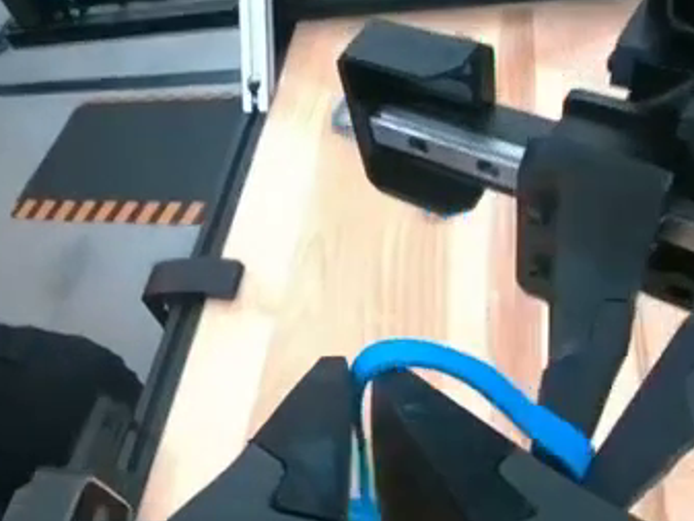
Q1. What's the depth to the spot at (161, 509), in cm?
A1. 30.7 centimeters.

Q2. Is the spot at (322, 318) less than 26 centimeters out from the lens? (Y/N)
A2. N.

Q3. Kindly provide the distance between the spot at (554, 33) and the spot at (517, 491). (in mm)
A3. 469 millimeters.

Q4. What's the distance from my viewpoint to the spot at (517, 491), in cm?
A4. 6.5 centimeters.

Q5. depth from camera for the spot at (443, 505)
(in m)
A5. 0.070 meters.

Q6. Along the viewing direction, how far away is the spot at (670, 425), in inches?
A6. 4.7 inches.

